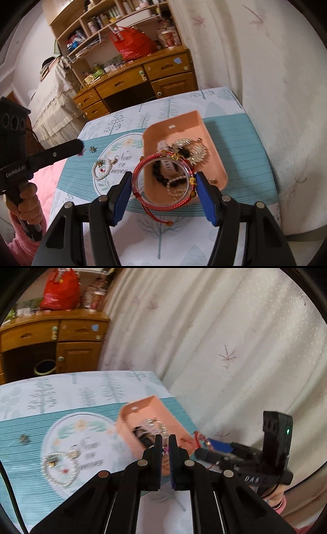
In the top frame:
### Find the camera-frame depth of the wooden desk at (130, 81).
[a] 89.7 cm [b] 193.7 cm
[a]

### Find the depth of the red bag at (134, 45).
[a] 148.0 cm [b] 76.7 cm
[b]

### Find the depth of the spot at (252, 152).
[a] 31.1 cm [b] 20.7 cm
[b]

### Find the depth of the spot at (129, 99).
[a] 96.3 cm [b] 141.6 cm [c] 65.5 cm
[b]

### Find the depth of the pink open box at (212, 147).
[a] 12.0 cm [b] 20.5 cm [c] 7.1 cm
[b]

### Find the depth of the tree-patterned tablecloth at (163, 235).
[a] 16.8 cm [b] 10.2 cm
[a]

